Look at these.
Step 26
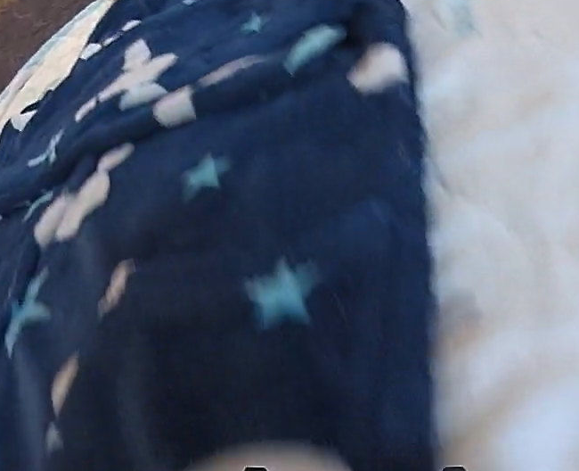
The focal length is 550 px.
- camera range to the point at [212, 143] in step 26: 271 mm
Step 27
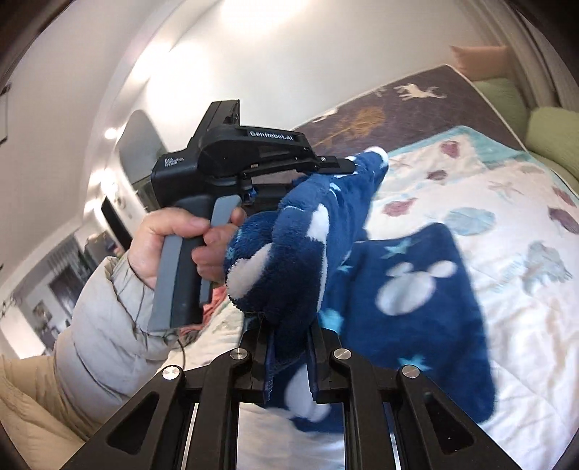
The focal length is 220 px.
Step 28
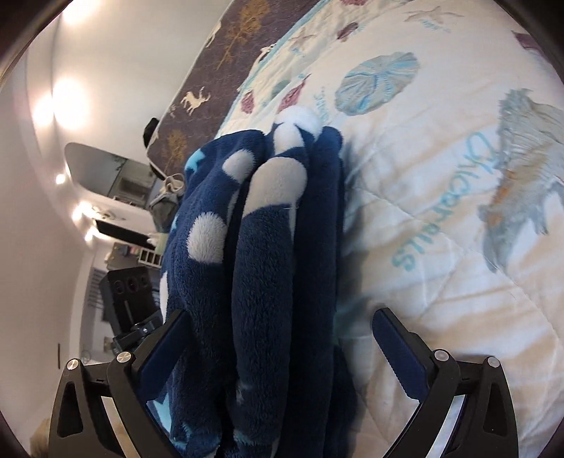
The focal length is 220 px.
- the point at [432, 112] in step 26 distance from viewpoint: 226 mm
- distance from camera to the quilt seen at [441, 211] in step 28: 85 mm
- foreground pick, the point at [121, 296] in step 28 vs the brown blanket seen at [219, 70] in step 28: the point at [121, 296] in step 28
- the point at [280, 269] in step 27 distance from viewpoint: 90 mm
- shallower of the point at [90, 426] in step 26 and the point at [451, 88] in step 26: the point at [90, 426] in step 26
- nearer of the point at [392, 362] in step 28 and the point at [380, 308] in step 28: the point at [392, 362] in step 28
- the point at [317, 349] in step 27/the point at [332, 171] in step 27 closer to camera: the point at [317, 349] in step 27
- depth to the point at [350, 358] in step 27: 75 mm
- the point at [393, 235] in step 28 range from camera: 104 mm
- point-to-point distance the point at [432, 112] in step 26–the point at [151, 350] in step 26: 148 mm
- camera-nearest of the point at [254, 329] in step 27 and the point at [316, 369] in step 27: the point at [316, 369] in step 27
